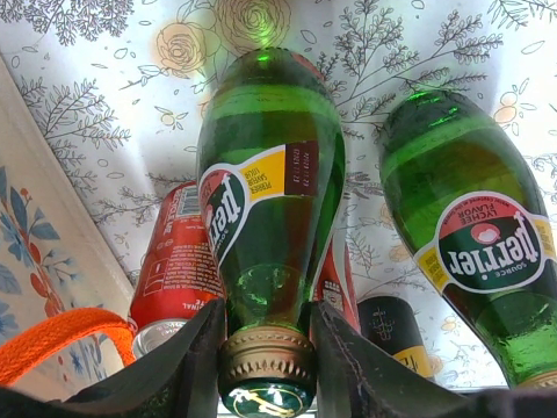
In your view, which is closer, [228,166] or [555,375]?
[555,375]

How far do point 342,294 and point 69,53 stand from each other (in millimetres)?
205

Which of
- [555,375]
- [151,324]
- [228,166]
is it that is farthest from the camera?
[151,324]

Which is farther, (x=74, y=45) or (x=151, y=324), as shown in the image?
(x=74, y=45)

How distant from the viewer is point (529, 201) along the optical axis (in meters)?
0.188

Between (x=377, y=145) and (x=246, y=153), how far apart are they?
13.2cm

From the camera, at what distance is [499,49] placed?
0.251 metres

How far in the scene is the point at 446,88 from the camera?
0.265m

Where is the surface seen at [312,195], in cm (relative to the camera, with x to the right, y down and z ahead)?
(1.2, -0.5, 16.2)

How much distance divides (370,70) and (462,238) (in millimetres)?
119

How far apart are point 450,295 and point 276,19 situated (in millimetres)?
161

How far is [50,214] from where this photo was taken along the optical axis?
0.308 meters

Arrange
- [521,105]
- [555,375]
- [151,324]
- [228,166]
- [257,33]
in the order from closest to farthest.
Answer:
[555,375] < [228,166] < [151,324] < [257,33] < [521,105]

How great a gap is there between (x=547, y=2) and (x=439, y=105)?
71 millimetres

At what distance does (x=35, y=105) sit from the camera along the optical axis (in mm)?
269

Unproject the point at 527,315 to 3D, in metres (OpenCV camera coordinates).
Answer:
(0.087, 0.037, 0.158)

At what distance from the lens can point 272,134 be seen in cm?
17.4

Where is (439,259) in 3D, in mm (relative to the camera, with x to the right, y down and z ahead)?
(66, 21, 187)

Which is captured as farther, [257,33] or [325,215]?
[257,33]

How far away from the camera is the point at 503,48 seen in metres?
0.251

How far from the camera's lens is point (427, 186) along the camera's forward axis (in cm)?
20.7

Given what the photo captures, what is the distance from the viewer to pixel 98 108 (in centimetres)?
27.0
